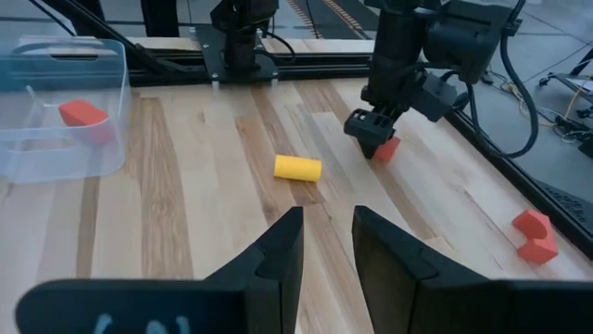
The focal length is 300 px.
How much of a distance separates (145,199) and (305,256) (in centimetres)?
20.4

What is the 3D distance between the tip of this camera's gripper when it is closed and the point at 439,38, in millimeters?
298

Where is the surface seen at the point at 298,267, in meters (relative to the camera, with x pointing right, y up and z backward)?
(-0.001, -0.028, -0.085)

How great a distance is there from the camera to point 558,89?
335.7 cm

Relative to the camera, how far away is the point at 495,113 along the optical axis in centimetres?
272.6

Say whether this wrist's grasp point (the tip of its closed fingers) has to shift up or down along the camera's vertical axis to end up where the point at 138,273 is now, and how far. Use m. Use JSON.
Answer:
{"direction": "down", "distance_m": 0.085}

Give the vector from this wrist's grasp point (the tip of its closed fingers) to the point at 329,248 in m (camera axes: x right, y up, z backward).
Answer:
(0.023, -0.073, -0.243)

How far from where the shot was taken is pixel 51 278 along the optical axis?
0.284 meters

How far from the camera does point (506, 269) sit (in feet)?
1.221

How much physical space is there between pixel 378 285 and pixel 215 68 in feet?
1.767

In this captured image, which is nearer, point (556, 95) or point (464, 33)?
point (464, 33)

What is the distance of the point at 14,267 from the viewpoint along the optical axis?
0.285 meters

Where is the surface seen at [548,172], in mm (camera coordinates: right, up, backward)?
(1859, -14, -2228)

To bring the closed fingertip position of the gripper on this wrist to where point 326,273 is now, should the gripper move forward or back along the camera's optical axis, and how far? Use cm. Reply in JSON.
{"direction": "forward", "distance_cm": 22.0}

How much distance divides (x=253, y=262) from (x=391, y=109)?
37.6 centimetres

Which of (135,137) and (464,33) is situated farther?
(135,137)

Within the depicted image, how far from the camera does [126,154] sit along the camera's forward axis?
399 mm

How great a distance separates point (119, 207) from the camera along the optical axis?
348mm

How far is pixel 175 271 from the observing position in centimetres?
30.6

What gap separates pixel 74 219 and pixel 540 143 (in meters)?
3.156

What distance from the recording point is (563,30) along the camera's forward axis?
4537mm

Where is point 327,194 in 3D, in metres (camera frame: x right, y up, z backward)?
(0.037, -0.033, -0.411)

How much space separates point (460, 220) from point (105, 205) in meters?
0.458

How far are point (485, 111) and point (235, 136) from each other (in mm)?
2922

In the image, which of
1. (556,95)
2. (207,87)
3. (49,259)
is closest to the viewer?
(49,259)

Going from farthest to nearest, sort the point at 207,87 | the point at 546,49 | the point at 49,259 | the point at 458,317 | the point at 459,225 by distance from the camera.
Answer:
the point at 546,49, the point at 207,87, the point at 459,225, the point at 49,259, the point at 458,317

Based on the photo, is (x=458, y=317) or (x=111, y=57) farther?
(x=111, y=57)
